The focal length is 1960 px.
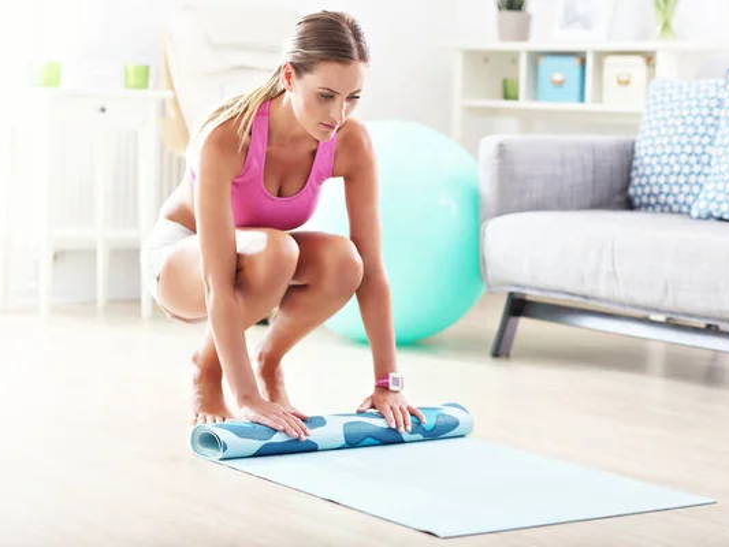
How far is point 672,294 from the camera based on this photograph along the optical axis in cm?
441

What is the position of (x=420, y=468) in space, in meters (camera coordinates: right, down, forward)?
(0.09, 0.32, 3.18)

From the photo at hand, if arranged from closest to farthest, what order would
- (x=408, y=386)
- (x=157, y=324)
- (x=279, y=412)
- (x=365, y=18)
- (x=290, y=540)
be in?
(x=290, y=540) → (x=279, y=412) → (x=408, y=386) → (x=157, y=324) → (x=365, y=18)

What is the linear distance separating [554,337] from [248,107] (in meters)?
2.37

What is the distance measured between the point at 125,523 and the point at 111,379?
5.42 ft

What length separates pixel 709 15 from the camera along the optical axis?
21.7ft

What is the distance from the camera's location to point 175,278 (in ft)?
12.0

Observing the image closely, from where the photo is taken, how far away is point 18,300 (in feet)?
20.4

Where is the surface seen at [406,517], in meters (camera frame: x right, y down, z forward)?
(0.06, 0.35, 2.77)

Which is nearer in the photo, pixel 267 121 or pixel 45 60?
pixel 267 121

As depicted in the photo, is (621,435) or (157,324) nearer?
(621,435)

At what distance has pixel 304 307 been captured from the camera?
3629 mm

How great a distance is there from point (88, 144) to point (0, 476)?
342cm

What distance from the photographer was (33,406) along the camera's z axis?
12.7 ft

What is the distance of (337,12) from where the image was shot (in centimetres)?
337

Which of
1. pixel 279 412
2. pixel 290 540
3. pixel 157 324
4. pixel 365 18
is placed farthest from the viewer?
pixel 365 18

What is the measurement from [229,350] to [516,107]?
3.86 m

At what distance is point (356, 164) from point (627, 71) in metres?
3.12

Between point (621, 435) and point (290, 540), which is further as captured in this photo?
point (621, 435)

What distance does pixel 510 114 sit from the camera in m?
7.33

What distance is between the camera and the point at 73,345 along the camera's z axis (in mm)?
5061

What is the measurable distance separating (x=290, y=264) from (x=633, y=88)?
3196 millimetres

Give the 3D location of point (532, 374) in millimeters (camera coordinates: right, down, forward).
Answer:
(405, 242, 4705)
